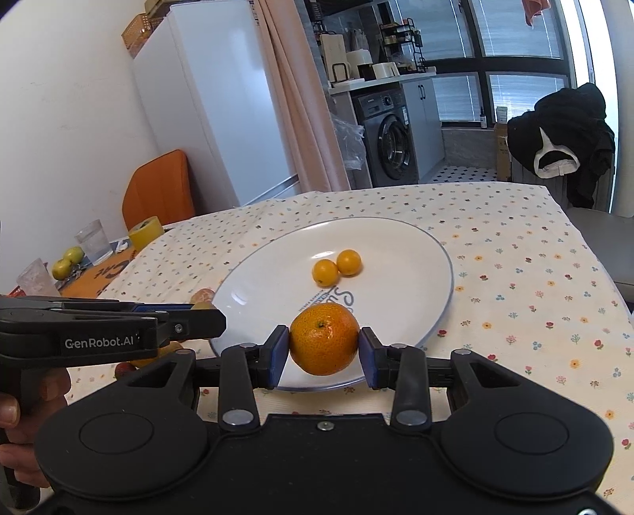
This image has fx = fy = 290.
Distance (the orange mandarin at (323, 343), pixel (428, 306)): 4 inches
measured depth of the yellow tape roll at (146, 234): 21 inches
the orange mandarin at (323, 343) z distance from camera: 5 inches
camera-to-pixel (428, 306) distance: 8 inches
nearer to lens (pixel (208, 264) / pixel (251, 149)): pixel (208, 264)
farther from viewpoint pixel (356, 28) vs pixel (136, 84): pixel (356, 28)
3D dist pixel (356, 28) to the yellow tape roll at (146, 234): 105 inches
